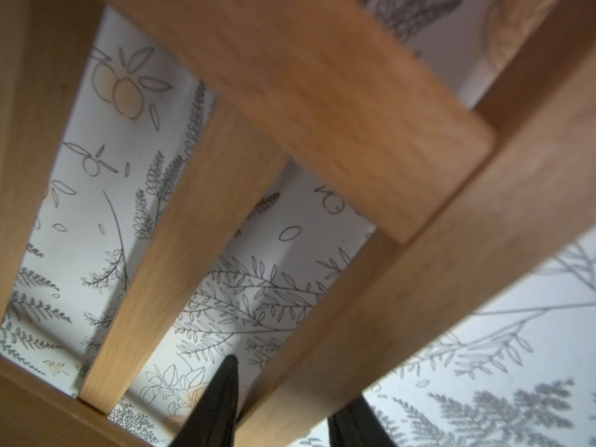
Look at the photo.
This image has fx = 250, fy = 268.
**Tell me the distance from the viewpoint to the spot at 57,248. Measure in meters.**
0.106

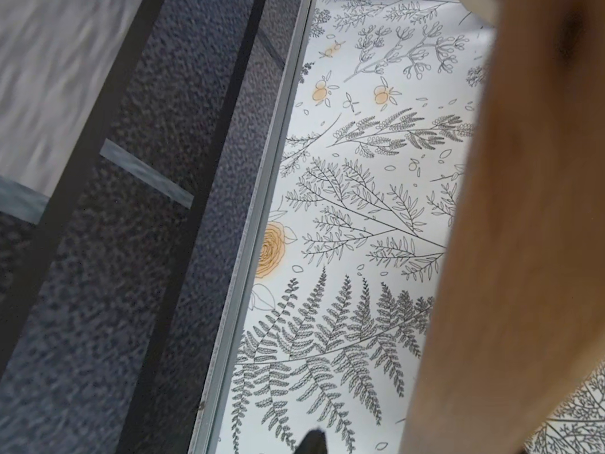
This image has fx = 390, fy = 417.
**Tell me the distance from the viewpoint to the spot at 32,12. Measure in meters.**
0.246

